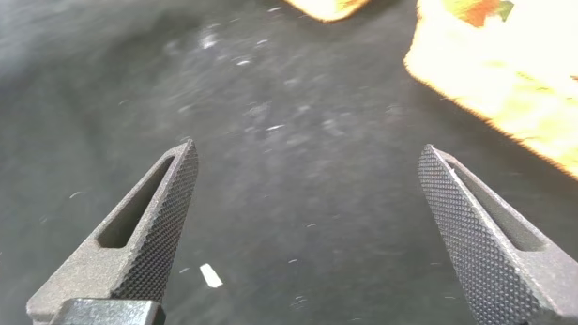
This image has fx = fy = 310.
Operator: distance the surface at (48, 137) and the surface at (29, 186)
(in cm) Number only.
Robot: 6.1
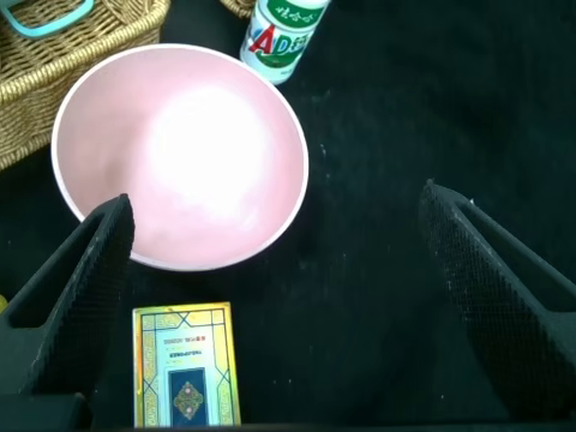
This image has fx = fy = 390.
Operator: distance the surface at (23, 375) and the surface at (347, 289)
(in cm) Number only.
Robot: 25.7
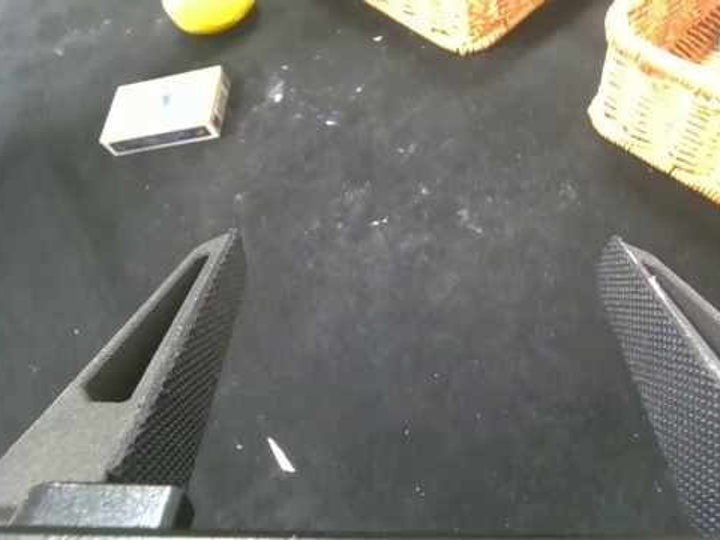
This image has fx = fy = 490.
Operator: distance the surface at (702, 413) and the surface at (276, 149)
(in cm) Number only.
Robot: 32.9
